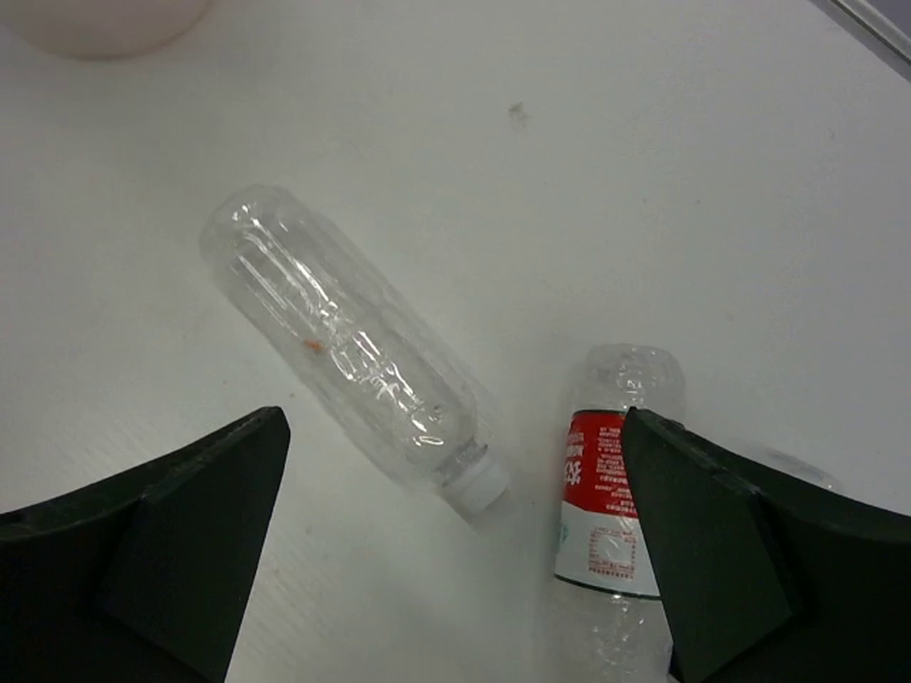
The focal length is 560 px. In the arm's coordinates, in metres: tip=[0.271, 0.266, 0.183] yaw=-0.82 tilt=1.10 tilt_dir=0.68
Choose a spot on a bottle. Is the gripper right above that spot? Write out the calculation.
Bottle: pixel (343, 327)
Going straight down, the gripper lands at: (412, 451)
Error right in the image ≈ -0.043 m
Error up in the image ≈ 0.073 m
Image right, in the arm's axes = (cos(yaw), sin(yaw)) = (cos(-0.82), sin(-0.82)) = (0.682, -0.731)
Image up, in the arm's axes = (-sin(yaw), cos(yaw)) = (0.731, 0.682)
Move = error right * image right + error up * image up = -0.043 * (0.682, -0.731) + 0.073 * (0.731, 0.682) = (0.024, 0.081) m
New position = tip + move = (0.271, 0.266) + (0.024, 0.081) = (0.295, 0.347) m
Length of the move = sqrt(0.024^2 + 0.081^2) = 0.084 m
Lined up (within 0.02 m)? 0.084 >= 0.02, so no
